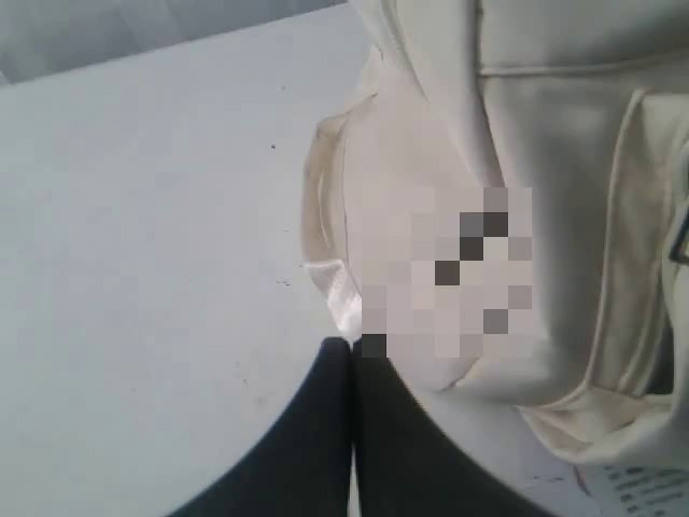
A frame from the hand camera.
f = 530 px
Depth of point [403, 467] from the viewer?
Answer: 2.7 in
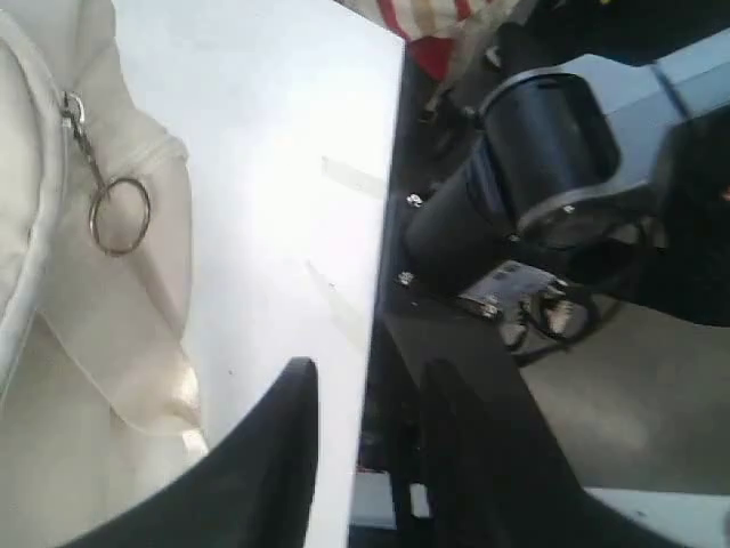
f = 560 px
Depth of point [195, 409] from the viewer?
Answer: 10.4 in
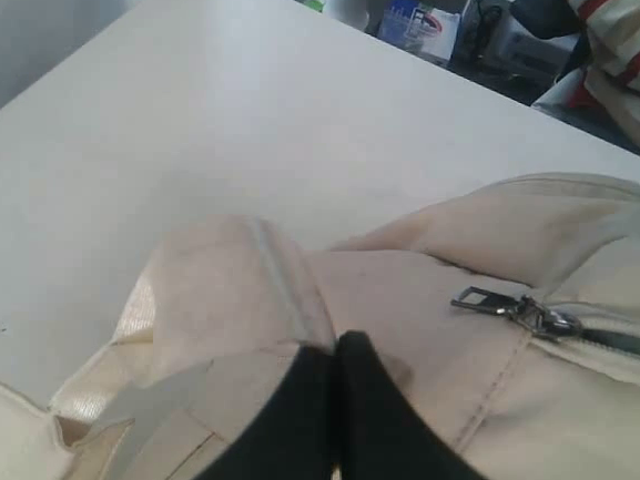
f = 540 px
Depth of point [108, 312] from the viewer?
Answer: 14.7 in
